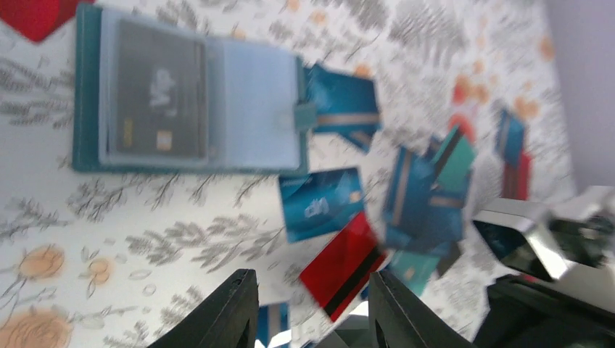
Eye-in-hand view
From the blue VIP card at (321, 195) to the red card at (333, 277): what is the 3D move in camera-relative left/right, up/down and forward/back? Right: 1.0 cm, then down: 6.8 cm, then back: 0.5 cm
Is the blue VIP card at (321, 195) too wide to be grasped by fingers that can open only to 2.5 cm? Yes
